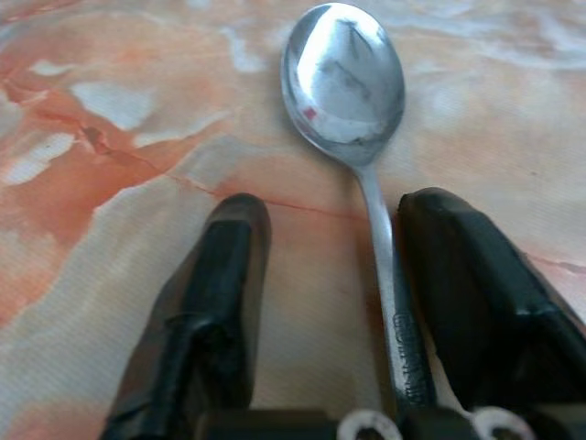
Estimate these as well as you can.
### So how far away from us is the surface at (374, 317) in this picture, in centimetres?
~9.1 cm

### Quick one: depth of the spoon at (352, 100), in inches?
~4.9 in

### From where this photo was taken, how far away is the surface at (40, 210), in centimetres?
~11.3 cm

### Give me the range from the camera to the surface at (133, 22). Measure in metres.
~0.162 m

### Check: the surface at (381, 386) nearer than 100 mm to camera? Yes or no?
yes

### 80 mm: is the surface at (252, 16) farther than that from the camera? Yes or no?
yes

